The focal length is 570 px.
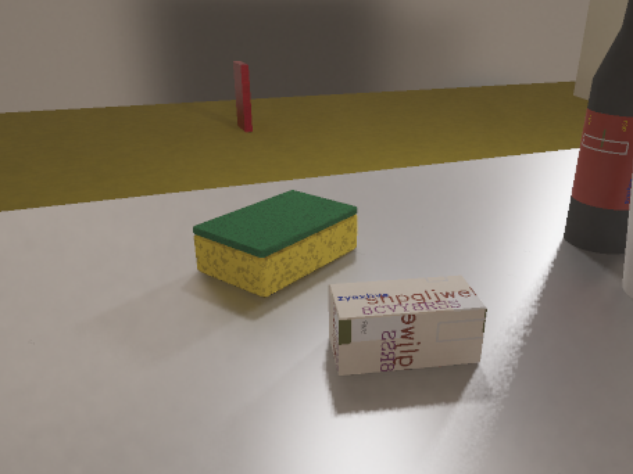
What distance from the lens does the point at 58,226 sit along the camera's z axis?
54.3 cm

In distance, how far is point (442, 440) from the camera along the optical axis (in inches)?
10.80

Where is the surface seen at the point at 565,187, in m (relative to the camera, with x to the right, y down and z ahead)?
(0.284, -0.056, 0.637)

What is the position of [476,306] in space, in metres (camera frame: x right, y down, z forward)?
(0.091, 0.040, 0.318)

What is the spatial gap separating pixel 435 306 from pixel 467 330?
24 mm

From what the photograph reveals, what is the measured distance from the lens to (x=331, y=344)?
352 mm

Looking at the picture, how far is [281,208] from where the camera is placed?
1.548ft

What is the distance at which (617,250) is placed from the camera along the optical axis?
1.539 ft

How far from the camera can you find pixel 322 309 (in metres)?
0.394

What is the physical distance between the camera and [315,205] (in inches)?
18.78

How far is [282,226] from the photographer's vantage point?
0.435m

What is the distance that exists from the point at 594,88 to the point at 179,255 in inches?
14.22

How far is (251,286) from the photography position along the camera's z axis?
0.413 meters

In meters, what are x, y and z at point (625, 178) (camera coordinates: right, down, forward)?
(0.247, -0.047, 0.445)

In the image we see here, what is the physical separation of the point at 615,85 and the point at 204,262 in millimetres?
341
